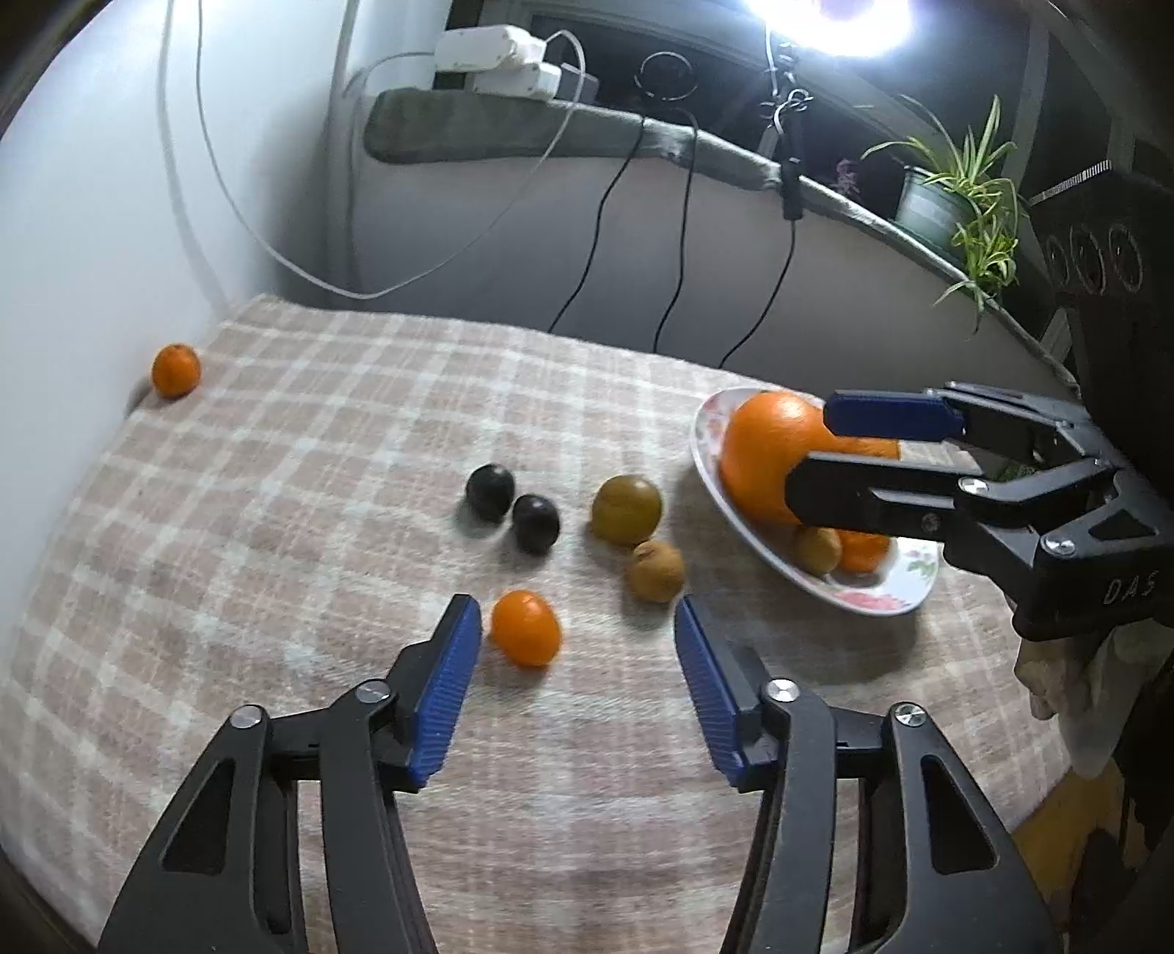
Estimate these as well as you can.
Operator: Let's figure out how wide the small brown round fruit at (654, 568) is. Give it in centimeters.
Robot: 2.5 centimeters
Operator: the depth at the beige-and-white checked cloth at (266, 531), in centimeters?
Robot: 17.0 centimeters
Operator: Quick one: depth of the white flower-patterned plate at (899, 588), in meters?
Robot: 0.196 meters
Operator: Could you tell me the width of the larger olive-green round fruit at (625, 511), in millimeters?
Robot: 32 millimeters
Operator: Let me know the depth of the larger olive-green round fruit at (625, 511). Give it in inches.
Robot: 8.0 inches
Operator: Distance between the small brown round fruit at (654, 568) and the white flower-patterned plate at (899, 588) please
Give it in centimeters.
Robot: 14.5 centimeters
